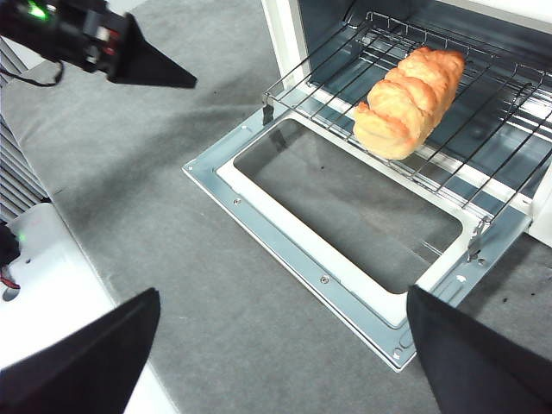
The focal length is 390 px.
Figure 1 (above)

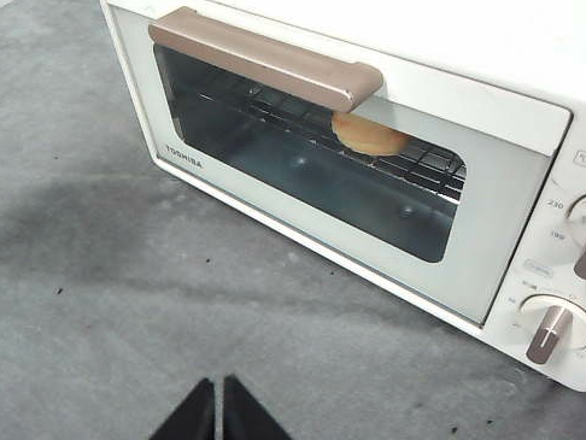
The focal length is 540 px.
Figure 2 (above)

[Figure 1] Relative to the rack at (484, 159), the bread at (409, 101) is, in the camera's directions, 0.101 metres to the left, 0.034 metres up and 0.087 metres back.
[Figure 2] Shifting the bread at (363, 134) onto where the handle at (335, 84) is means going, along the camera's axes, 0.035 metres to the left, 0.003 metres up and 0.084 metres back.
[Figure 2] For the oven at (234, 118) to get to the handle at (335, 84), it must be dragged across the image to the right.
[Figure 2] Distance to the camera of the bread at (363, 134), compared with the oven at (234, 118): closer.
